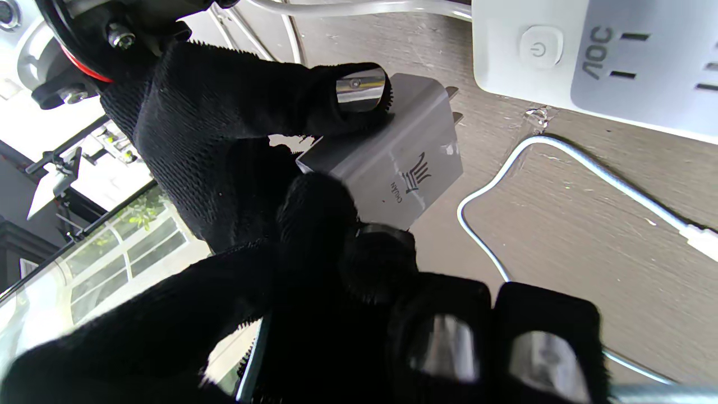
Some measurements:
Estimate the camera's range to pixel (427,248). Measure in meters. 0.431 metres
Estimate the camera's range to pixel (559,301). Measure in meters. 0.063 metres
Estimate the camera's range to pixel (41,317). Measure in meters. 0.711 metres
Estimate the camera's range to pixel (621,261). Measure in meters. 0.190 metres
Estimate the camera's range to pixel (606,321). Measure in meters. 0.239 metres
Estimate the camera's range to pixel (527,297). Measure in meters. 0.065 metres
the depth at pixel (240,195) (meters)? 0.127 metres
If you measured straight from pixel (559,301) to pixel (606,321) with a ruler, what would you get (meters)? 0.245 metres
